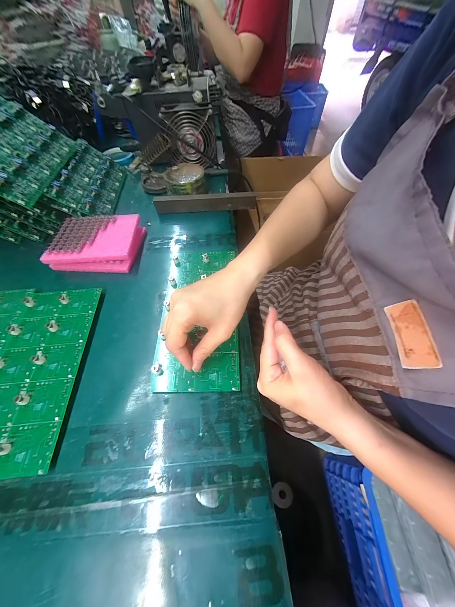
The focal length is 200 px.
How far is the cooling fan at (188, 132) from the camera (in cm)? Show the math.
Opposite edges: (188, 104), (188, 162)
Actual size: about 13.7 cm
Apparent size = 162 - 104 = 58 px
Depth = focal length * actual size / apparent size = 200 * 13.7 / 58 = 47.2 cm
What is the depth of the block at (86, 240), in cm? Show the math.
Opposite edges: (51, 242), (142, 245)
Actual size: about 16.5 cm
Apparent size = sqrt((142 - 51)^2 + (245 - 242)^2) = 91 px
Depth = focal length * actual size / apparent size = 200 * 16.5 / 91 = 36.3 cm
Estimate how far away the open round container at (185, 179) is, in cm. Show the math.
Opposite edges: (164, 178), (205, 178)
Actual size: about 9.4 cm
Apparent size = 205 - 164 = 41 px
Depth = focal length * actual size / apparent size = 200 * 9.4 / 41 = 45.9 cm
